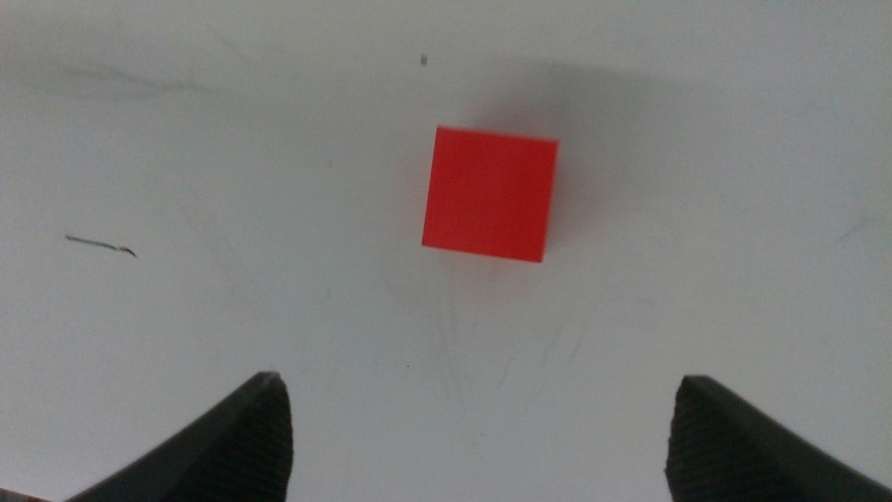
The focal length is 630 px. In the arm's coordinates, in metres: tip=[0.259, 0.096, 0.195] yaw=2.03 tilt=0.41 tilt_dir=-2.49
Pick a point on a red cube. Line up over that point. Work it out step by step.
Red cube: pixel (491, 193)
Where the gripper would land: (491, 342)
Offset right in the image ≈ 0.001 m
Offset up in the image ≈ 0.063 m
Image right, in the arm's axes = (cos(yaw), sin(yaw)) = (cos(2.03), sin(2.03)) = (-0.443, 0.896)
Image up, in the arm's axes = (-sin(yaw), cos(yaw)) = (-0.896, -0.443)
Move = offset right × image right + offset up × image up = 0.001 × (-0.443, 0.896) + 0.063 × (-0.896, -0.443) = (-0.057, -0.027) m
Target = tip + move = (0.259, 0.096) + (-0.057, -0.027) = (0.202, 0.069) m
Distance to move = √((-0.057)² + (-0.027)²) = 0.063 m
Lined up to begin with (within 0.02 m)? 0.063 ≥ 0.02, so no
